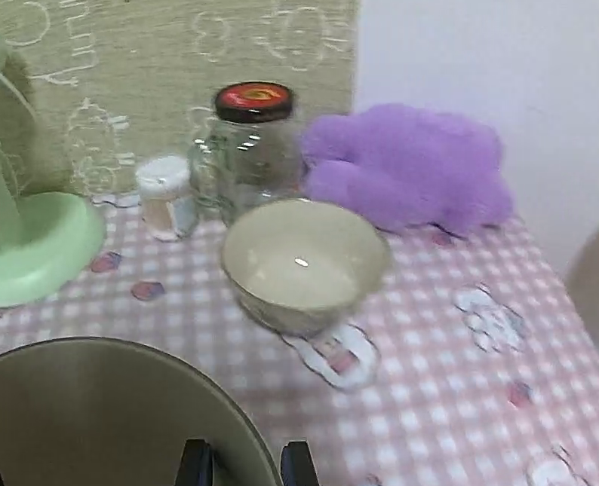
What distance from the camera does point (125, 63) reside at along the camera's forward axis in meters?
0.43

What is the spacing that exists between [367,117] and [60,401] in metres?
0.41

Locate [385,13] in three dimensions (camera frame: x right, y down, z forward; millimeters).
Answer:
(92, -238, 433)

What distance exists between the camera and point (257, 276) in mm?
374

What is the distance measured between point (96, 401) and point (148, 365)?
0.084 ft

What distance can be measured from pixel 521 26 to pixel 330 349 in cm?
41.6

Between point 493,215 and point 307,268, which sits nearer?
point 307,268

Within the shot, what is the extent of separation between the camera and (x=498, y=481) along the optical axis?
28.0 cm

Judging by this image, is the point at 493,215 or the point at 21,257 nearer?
the point at 21,257

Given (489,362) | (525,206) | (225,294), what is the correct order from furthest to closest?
(525,206), (225,294), (489,362)

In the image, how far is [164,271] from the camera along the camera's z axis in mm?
422

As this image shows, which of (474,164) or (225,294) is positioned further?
(474,164)

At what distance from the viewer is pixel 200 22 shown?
418mm

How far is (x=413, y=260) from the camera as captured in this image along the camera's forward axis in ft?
1.48

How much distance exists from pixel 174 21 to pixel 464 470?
46.4 cm

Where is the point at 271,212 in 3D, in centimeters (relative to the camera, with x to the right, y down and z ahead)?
(-2.3, -2.6, 38.6)

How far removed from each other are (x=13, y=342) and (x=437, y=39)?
1.690ft

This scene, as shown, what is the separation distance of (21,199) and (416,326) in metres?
0.45

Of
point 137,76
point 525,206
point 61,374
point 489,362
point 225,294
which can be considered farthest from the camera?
point 525,206

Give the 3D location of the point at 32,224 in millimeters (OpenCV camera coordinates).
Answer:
(-282, -30, 442)

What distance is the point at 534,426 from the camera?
315 mm

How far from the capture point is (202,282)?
412 mm

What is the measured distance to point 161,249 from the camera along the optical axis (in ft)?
1.46
